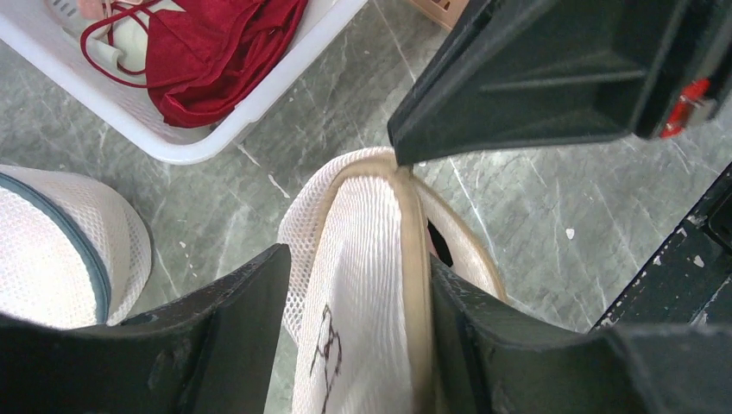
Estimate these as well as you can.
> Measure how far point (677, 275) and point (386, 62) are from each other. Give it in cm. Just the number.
36
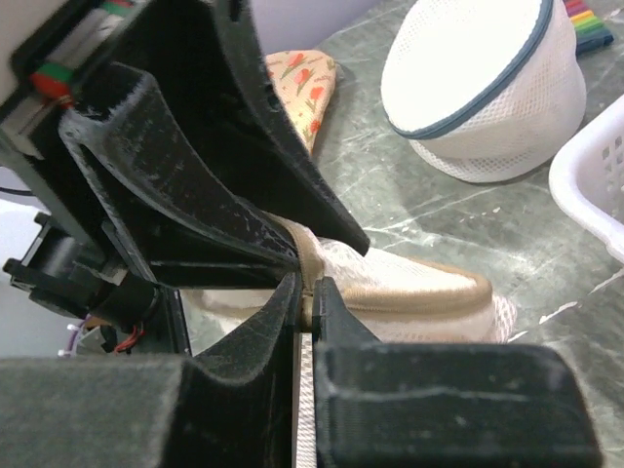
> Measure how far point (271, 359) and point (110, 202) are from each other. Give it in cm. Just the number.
7
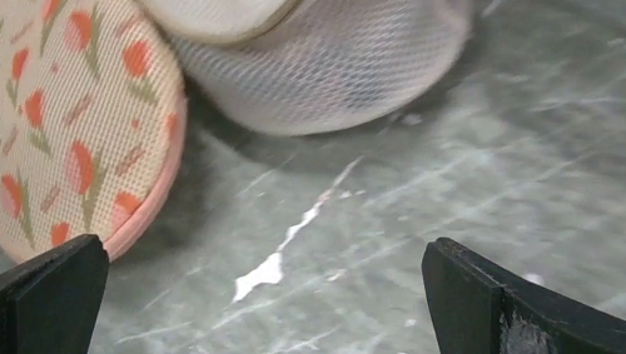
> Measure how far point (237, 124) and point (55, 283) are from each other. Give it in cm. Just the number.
24
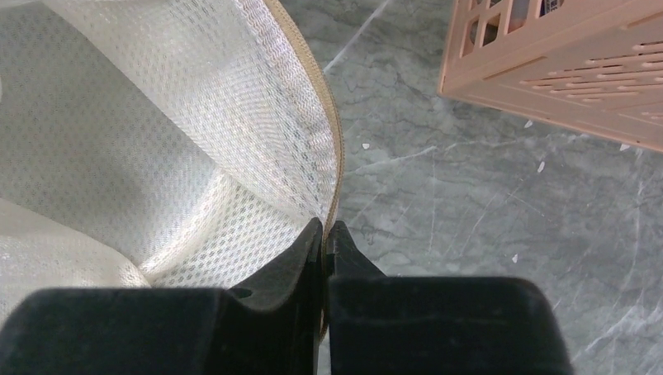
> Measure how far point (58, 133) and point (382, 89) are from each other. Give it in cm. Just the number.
18
